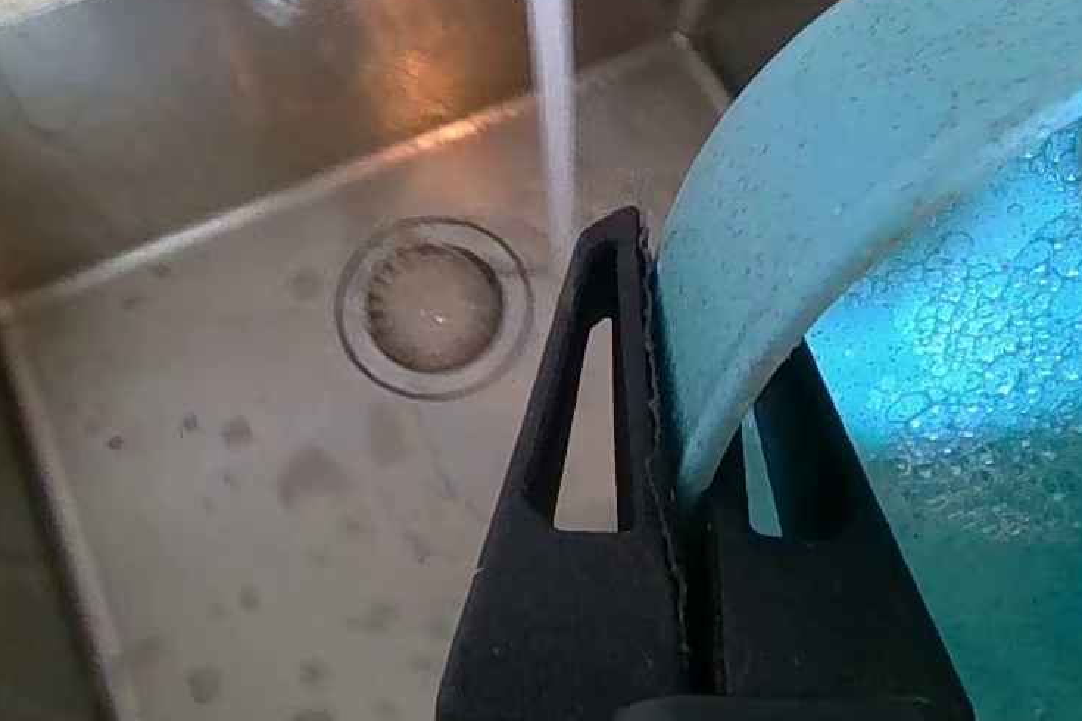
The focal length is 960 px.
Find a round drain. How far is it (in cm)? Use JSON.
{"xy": [432, 290], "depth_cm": 58.5}
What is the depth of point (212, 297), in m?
0.57
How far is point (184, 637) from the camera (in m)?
0.50
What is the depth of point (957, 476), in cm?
17.5
